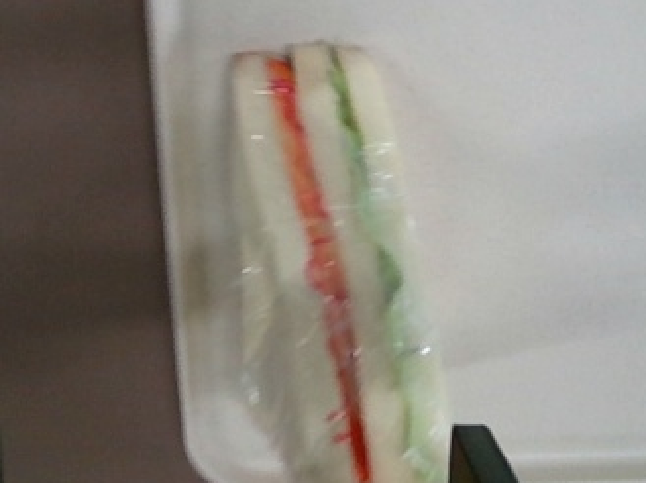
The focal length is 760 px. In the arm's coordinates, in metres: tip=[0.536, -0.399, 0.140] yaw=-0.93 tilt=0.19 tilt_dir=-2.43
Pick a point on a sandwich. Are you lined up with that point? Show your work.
Sandwich: at (338, 291)
Spot straight below the gripper: (246, 237)
Error right in the image ≈ 0.029 m
Error up in the image ≈ -0.002 m
Image right, in the arm's axes = (cos(yaw), sin(yaw)) = (cos(-0.93), sin(-0.93)) = (0.598, -0.802)
Image up, in the arm's axes = (-sin(yaw), cos(yaw)) = (0.802, 0.598)
Move = error right × image right + error up × image up = 0.029 × (0.598, -0.802) + (-0.002) × (0.802, 0.598) = (0.016, -0.024) m
New position = tip + move = (0.536, -0.399) + (0.016, -0.024) = (0.552, -0.423) m
Length of the move = √(0.016² + (-0.024)²) = 0.029 m
Lined up (within 0.02 m)? 0.029 ≥ 0.02, so no
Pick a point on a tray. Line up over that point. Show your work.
Tray: at (637, 2)
Spot straight below the gripper: (246, 237)
Error right in the image ≈ 0.138 m
Error up in the image ≈ 0.073 m
Image right, in the arm's axes = (cos(yaw), sin(yaw)) = (cos(-0.93), sin(-0.93)) = (0.598, -0.802)
Image up, in the arm's axes = (-sin(yaw), cos(yaw)) = (0.802, 0.598)
Move = error right × image right + error up × image up = 0.138 × (0.598, -0.802) + 0.073 × (0.802, 0.598) = (0.141, -0.067) m
New position = tip + move = (0.536, -0.399) + (0.141, -0.067) = (0.677, -0.466) m
Length of the move = √(0.141² + (-0.067)²) = 0.156 m
Lined up before moving (within 0.02 m)? 0.156 ≥ 0.02, so no
